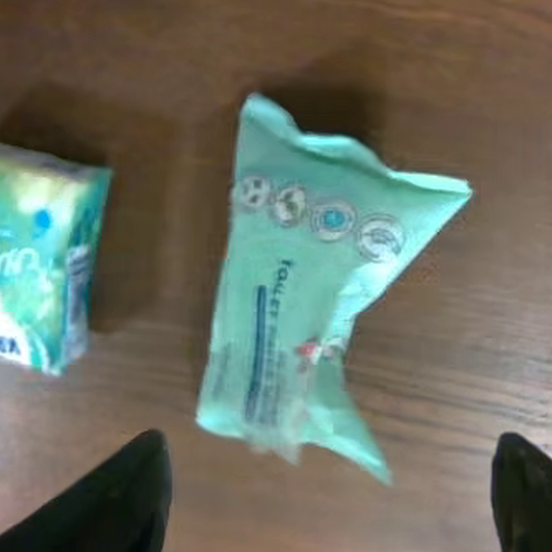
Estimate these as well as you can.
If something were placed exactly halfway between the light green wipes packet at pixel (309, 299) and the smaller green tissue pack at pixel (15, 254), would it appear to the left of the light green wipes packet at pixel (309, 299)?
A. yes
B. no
A

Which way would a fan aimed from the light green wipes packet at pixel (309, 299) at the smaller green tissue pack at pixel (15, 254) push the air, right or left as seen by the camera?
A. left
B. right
A

